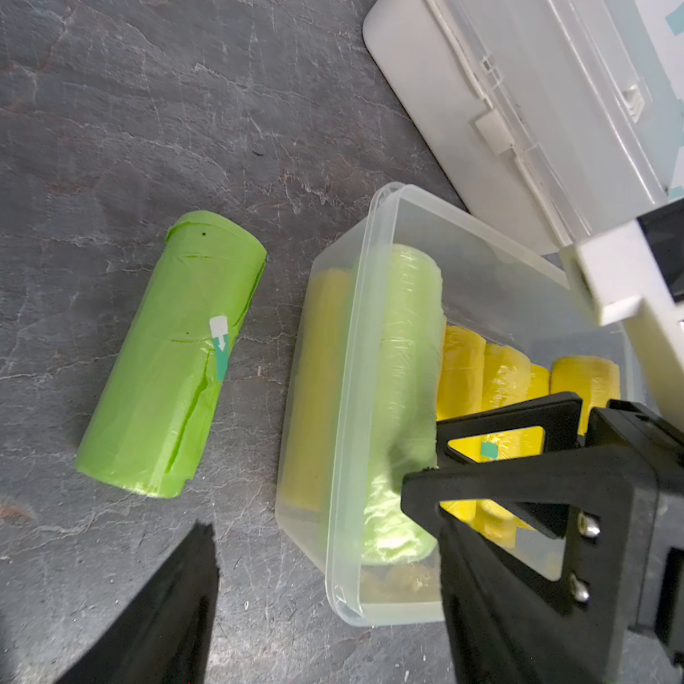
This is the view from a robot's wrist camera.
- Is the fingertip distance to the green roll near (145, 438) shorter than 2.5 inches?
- no
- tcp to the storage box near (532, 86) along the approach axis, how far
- 10.0 inches
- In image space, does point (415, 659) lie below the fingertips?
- yes
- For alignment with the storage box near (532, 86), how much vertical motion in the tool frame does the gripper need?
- 4.4 inches up
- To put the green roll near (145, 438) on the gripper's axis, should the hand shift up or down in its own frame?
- down
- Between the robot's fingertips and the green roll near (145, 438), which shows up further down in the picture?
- the robot's fingertips
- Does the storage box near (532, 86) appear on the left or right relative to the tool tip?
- right
